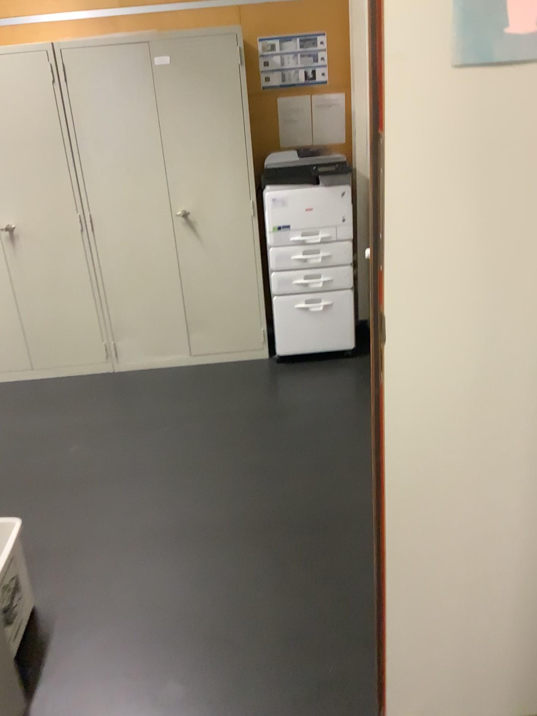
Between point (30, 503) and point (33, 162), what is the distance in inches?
76.7

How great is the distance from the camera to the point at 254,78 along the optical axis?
3684 millimetres

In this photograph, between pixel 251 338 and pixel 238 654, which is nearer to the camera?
pixel 238 654

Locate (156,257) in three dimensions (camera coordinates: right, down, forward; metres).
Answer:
(-0.67, -0.56, 3.58)

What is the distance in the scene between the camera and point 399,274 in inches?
40.6

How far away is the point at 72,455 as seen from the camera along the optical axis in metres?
2.83

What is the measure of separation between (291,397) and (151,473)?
94cm

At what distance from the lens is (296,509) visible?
7.55 ft

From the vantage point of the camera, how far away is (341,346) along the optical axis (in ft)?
12.4

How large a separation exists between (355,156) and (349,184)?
0.17m

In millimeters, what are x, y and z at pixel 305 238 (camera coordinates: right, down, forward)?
(219, -654, 3441)

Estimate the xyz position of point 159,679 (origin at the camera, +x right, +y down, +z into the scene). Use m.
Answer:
(-0.30, 0.90, 1.62)

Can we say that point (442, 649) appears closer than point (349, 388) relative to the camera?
Yes

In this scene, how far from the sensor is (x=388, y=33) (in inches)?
34.8

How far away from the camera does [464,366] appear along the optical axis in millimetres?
1100

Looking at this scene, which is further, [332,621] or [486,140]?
[332,621]

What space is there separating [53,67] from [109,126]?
15.9 inches

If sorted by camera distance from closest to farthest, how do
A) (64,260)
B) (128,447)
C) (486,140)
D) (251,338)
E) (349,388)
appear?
(486,140) → (128,447) → (349,388) → (64,260) → (251,338)

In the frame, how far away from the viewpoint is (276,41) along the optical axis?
3.63m

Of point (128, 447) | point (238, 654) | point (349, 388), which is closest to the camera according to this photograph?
point (238, 654)

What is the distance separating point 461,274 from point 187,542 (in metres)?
1.53

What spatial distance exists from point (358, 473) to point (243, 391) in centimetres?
106

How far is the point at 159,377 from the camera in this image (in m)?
3.66
